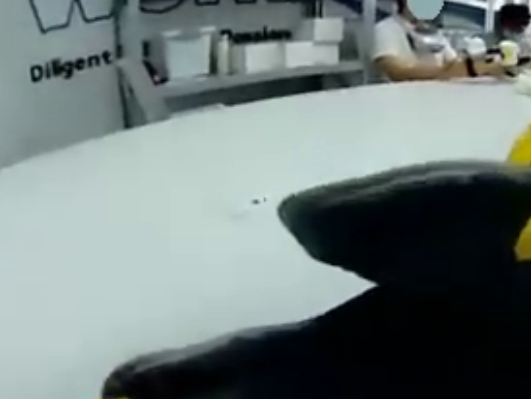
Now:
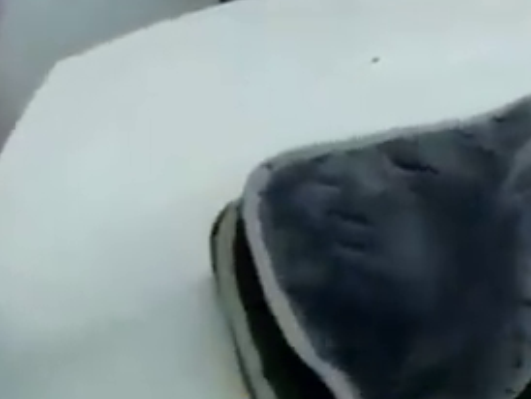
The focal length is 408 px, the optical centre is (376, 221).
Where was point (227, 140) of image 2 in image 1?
[114, 292]
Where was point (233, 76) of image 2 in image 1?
[122, 219]
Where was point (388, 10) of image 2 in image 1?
[273, 139]
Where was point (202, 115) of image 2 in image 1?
[92, 263]
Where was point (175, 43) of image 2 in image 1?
[73, 175]
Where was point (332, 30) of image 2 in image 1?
[218, 165]
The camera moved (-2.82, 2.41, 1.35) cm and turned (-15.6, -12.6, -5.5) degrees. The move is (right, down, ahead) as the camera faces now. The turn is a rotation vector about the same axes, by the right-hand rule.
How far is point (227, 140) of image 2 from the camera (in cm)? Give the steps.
In image 1: (114, 292)
Lens distortion: too large to triangulate
Estimated depth ≈ 31.7 cm
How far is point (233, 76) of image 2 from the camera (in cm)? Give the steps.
In image 1: (122, 219)
Lens distortion: too large to triangulate
Estimated depth ≈ 42.2 cm
